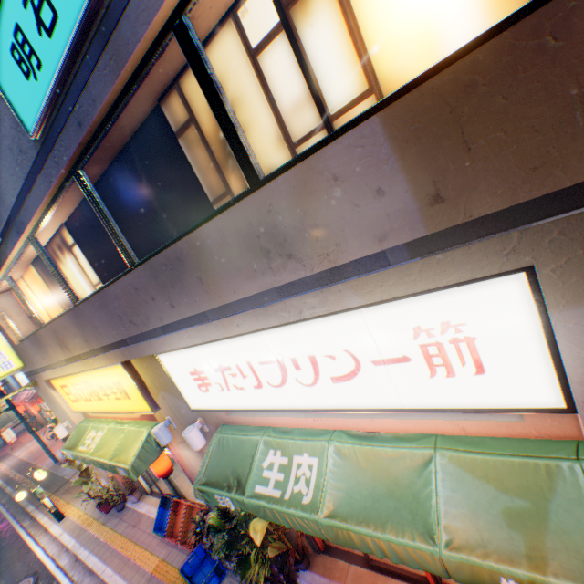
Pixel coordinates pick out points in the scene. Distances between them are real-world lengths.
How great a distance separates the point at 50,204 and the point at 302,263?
475 cm

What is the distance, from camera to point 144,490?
10562mm

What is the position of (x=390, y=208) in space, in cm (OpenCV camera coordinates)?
(76, -64, 225)

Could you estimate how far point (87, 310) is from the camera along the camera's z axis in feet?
18.7

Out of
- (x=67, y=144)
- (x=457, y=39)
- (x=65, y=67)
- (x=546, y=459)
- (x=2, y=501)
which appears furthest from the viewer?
(x=2, y=501)

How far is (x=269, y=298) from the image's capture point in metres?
3.26

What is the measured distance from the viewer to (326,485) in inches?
140

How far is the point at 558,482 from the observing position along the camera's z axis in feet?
8.06

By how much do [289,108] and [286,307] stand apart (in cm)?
202

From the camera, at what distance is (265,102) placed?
298 cm

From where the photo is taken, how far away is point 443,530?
2.67 m

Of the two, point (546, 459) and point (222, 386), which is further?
point (222, 386)

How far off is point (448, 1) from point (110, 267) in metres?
6.28

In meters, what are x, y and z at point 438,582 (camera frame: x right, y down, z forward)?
(2.38, 4.72, 4.75)

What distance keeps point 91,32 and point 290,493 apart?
18.6 ft

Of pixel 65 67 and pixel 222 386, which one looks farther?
pixel 222 386

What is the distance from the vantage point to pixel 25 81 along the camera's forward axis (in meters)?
3.55

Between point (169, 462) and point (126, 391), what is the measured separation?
243 centimetres

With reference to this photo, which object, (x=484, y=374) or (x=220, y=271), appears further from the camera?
(x=220, y=271)

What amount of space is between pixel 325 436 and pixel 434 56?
4.25 m

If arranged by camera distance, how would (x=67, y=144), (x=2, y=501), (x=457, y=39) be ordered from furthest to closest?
1. (x=2, y=501)
2. (x=67, y=144)
3. (x=457, y=39)

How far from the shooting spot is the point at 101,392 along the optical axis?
775cm

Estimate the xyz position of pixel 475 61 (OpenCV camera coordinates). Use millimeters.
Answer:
(1064, -1334, 1690)
